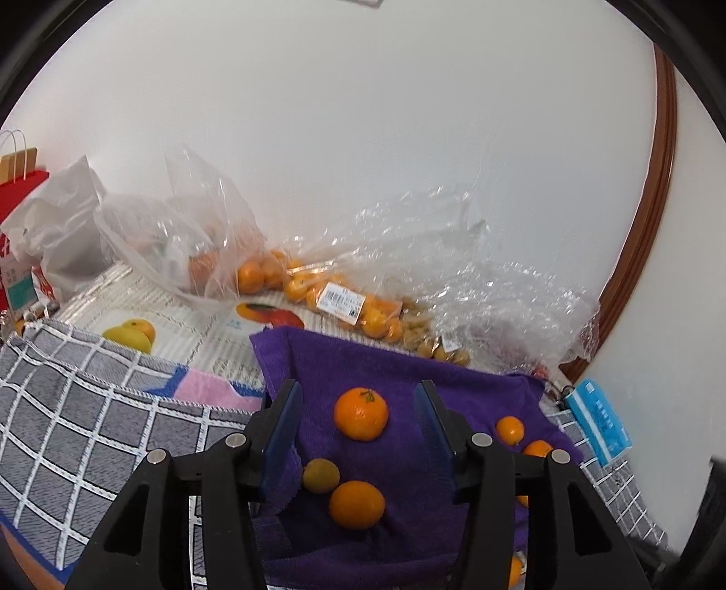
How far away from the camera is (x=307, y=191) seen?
369mm

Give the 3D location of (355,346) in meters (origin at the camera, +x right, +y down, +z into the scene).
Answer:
(-0.002, 0.030, 0.269)

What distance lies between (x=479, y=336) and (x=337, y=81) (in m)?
0.419

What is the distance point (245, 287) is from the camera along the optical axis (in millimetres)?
326

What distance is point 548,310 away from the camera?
303 mm

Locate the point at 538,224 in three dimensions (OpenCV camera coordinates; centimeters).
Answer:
(33.5, -16.8, 42.0)

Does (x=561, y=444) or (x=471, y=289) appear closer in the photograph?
(x=561, y=444)

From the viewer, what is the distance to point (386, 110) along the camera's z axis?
0.317 m

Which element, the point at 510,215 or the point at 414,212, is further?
the point at 510,215

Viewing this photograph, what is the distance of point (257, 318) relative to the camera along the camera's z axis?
0.982 ft

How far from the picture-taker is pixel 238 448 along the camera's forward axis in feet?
0.226

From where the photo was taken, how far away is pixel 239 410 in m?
0.193

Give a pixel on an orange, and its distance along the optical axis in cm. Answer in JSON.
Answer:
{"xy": [361, 413], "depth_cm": 19.9}

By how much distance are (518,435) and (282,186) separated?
0.441 meters

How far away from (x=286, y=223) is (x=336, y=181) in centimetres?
9.5

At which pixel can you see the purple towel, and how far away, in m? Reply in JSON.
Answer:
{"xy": [409, 363], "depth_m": 0.288}

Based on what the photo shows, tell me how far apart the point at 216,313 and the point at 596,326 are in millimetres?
675

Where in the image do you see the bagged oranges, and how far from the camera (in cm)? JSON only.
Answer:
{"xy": [318, 291], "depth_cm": 35.5}

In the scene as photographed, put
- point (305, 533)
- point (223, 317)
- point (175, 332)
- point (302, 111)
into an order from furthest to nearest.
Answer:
point (302, 111) → point (223, 317) → point (175, 332) → point (305, 533)

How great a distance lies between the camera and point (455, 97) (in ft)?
1.008
